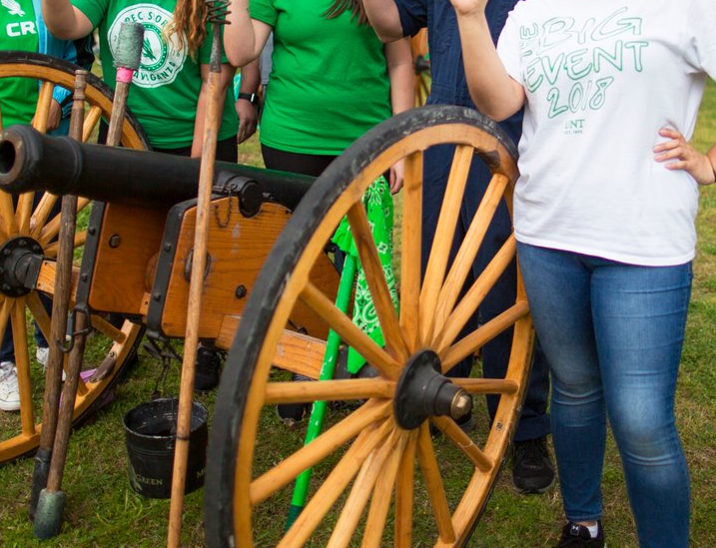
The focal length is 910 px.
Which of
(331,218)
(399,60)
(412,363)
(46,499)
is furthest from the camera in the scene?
(399,60)

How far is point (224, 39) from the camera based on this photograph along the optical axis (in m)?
3.04

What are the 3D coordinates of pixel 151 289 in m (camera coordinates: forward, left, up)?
(2.53, 0.58, -0.04)

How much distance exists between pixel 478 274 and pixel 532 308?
2.36 ft

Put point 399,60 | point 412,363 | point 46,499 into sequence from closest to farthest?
point 412,363
point 46,499
point 399,60

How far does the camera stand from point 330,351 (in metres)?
2.25

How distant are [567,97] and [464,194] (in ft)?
2.68

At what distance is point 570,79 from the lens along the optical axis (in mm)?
2218

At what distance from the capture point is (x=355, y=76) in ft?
10.3

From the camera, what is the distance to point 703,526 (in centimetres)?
303

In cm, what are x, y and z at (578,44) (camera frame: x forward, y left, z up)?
(221, -54, 56)

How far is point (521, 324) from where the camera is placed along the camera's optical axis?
9.06 feet

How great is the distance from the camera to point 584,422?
2.57 m

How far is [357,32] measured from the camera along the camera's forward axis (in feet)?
10.2

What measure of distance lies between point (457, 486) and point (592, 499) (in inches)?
22.9

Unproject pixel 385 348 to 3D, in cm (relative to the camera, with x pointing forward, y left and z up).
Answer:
(239, -7, -19)

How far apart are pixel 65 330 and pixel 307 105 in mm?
1132

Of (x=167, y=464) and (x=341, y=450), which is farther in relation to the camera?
(x=341, y=450)

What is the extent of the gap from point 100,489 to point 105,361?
49 cm

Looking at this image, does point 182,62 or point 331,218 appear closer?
point 331,218

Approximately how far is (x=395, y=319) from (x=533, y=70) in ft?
2.39

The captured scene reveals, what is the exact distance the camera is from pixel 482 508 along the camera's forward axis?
2.68 meters

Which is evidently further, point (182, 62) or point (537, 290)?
point (182, 62)
